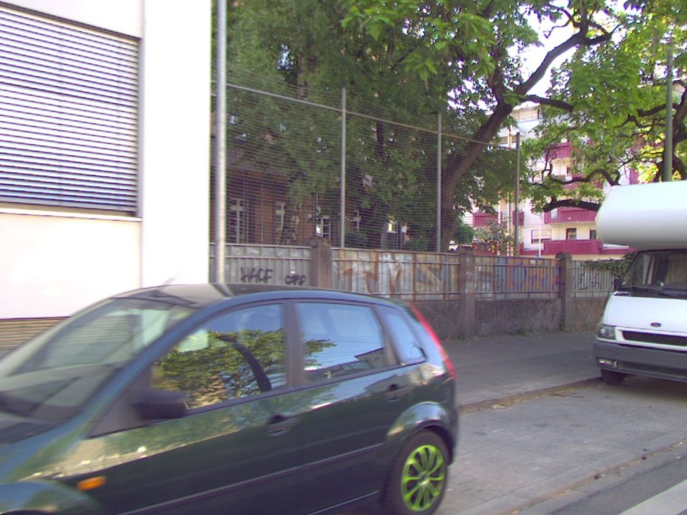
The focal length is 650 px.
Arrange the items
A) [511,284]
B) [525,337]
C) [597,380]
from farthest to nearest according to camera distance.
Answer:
1. [511,284]
2. [525,337]
3. [597,380]

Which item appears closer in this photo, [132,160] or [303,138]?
[132,160]

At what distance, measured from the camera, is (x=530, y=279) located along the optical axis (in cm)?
1504

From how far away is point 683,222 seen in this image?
8696 millimetres

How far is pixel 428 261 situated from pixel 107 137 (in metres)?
6.64

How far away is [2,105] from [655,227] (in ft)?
27.5

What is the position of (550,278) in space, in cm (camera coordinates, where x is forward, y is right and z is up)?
(1563, 489, -48)

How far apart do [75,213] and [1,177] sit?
882 millimetres

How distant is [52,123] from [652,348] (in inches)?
326

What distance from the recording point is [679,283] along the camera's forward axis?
352 inches

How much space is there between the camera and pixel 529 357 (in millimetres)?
10644

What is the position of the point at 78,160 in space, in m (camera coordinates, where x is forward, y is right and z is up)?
(7.94, -3.30, 1.16)

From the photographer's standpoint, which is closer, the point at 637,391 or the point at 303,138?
the point at 637,391

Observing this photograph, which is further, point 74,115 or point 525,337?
point 525,337

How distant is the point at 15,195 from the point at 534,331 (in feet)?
36.7

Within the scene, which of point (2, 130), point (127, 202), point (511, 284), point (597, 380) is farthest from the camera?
point (511, 284)

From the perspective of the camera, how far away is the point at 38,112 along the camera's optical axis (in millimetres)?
7669

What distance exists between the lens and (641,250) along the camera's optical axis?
974cm

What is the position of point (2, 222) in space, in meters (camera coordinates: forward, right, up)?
(7.26, -3.91, 0.38)

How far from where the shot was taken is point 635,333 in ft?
29.0

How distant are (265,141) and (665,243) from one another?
7146mm

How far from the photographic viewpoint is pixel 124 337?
3.13m

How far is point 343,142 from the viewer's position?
1142 cm
